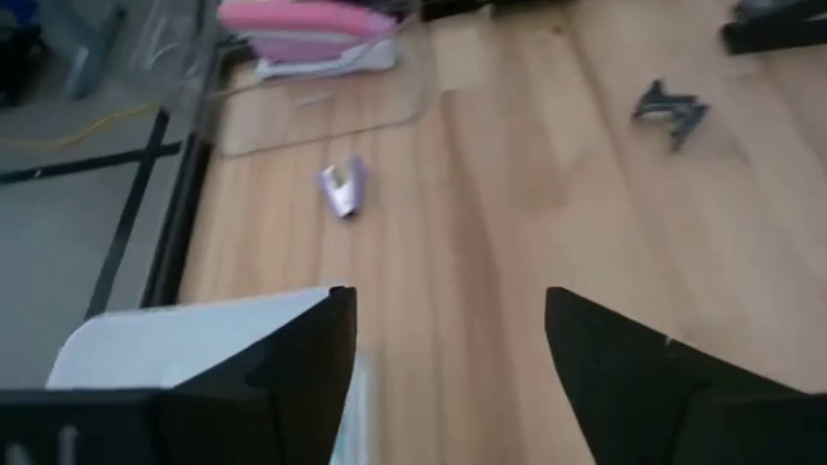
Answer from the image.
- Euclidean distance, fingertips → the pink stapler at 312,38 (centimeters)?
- 39.7 cm.
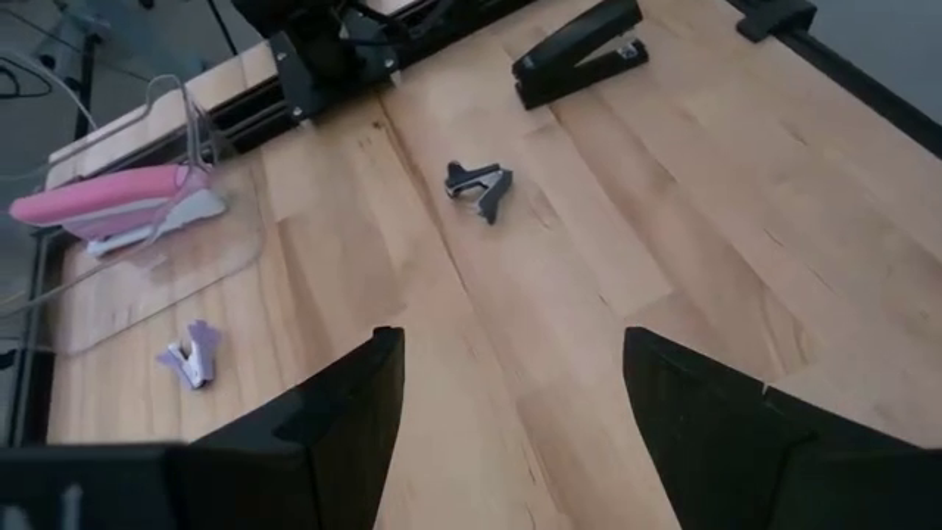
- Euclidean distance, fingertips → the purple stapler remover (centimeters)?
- 37.7 cm.
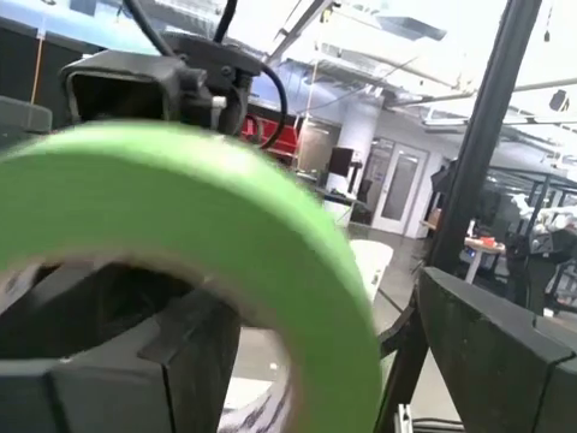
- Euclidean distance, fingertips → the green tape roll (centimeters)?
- 6.0 cm.
